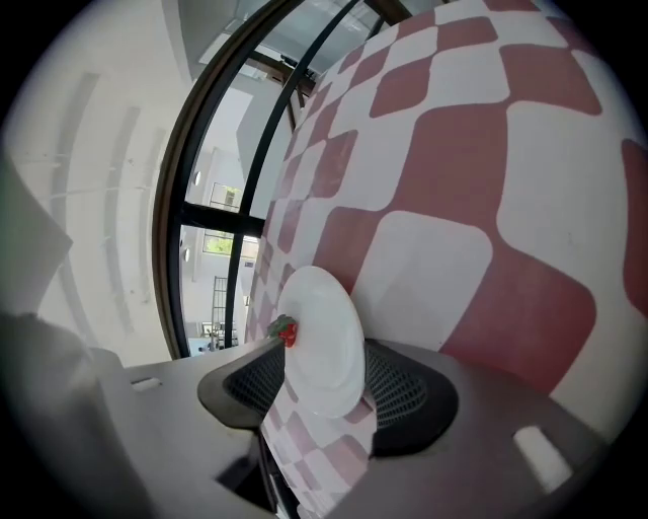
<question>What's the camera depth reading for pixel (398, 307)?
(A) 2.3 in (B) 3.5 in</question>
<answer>(B)</answer>
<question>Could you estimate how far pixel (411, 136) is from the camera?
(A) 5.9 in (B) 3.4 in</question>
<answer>(B)</answer>
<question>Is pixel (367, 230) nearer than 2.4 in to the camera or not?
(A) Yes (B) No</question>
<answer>(B)</answer>
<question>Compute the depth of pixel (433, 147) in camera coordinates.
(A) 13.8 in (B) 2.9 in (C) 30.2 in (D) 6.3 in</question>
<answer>(B)</answer>
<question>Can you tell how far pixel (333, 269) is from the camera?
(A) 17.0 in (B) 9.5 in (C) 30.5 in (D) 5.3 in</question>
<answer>(D)</answer>
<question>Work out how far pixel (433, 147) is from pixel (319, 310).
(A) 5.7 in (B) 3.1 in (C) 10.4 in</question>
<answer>(A)</answer>
